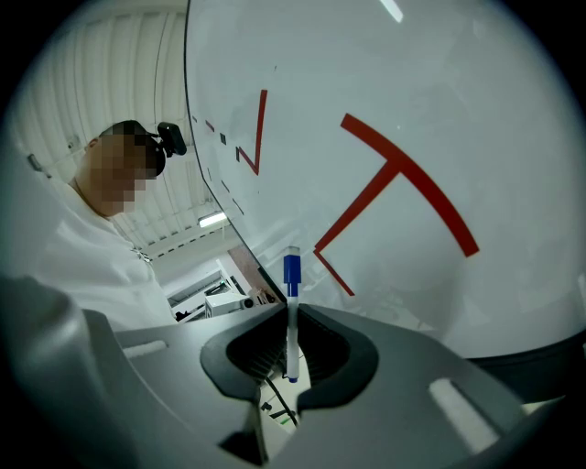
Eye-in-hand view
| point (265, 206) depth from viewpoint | 23.1 centimetres. |
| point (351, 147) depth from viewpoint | 8.4 centimetres. |
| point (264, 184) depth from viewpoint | 20.0 centimetres. |
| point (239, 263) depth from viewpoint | 537.2 centimetres. |
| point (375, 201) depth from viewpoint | 9.1 centimetres. |
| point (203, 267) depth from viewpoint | 276.1 centimetres. |
